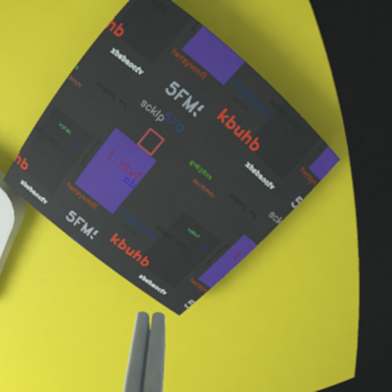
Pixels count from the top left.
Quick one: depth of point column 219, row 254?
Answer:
Looking through the camera, point column 219, row 254 is about 23.1 cm away.
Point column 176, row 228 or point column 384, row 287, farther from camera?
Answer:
Looking at point column 176, row 228 and point column 384, row 287, the one further back is point column 384, row 287.
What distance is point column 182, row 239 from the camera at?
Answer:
Measured from the camera, point column 182, row 239 is 22.7 cm away.
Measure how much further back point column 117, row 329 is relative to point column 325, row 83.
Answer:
The depth gap between point column 325, row 83 and the farther point column 117, row 329 is 7.2 cm.
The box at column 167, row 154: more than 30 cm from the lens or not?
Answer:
no
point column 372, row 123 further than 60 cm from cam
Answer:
yes
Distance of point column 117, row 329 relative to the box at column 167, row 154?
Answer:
Point column 117, row 329 lies at a distance from the box at column 167, row 154 of about 19.4 cm.
